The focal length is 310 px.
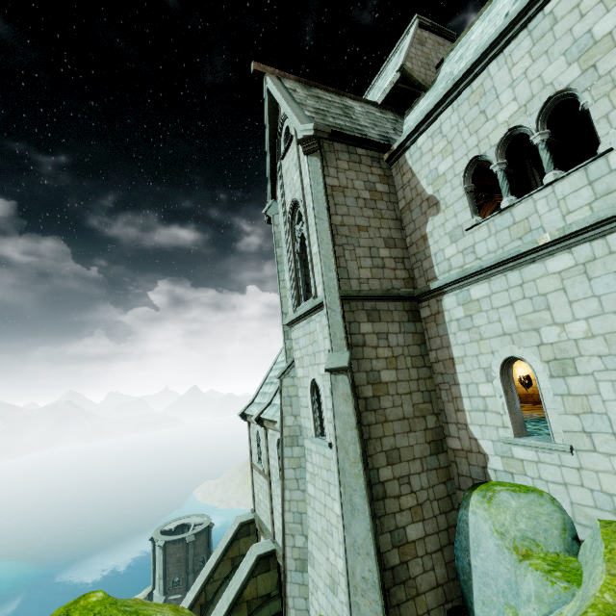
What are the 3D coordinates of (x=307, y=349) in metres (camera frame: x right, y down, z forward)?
(-0.02, 1.46, 10.73)

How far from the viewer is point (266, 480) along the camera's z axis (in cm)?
1622

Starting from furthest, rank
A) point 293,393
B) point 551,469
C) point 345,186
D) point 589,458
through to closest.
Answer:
point 293,393 → point 345,186 → point 551,469 → point 589,458

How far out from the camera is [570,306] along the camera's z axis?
6.27 m

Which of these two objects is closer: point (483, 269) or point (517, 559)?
point (517, 559)

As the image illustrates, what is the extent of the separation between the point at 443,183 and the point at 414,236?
1779 millimetres

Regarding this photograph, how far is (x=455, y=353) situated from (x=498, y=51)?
7682mm

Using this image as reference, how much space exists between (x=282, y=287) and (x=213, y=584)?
647 inches

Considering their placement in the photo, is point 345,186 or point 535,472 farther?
point 345,186

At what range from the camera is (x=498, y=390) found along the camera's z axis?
7656mm

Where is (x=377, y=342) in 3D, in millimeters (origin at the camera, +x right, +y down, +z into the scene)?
(2057, 1007, 9078)

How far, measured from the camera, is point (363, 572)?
22.5 feet

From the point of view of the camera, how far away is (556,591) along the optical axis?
5.18m

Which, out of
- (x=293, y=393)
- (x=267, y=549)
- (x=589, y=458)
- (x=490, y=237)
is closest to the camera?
(x=589, y=458)

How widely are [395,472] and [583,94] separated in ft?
30.7

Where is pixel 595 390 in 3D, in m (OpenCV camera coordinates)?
(5.51, 1.58, 5.90)

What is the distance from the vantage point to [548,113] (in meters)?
6.72

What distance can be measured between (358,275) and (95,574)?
9687 centimetres

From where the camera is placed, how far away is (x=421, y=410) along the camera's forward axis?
906 centimetres

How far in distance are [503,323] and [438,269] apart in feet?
8.27

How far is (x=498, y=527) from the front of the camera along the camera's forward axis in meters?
6.66

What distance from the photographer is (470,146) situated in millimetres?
8297

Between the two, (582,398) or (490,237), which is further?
(490,237)
